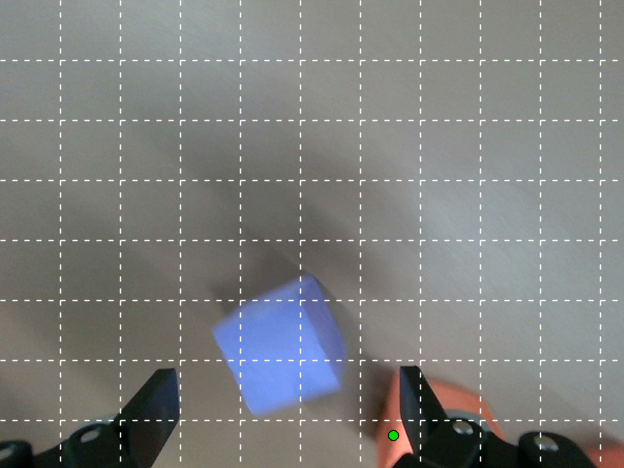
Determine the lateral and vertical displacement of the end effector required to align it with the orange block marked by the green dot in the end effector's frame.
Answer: Right by 6.0 centimeters and down by 7.2 centimeters
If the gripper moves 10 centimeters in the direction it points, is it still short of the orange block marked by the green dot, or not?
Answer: No
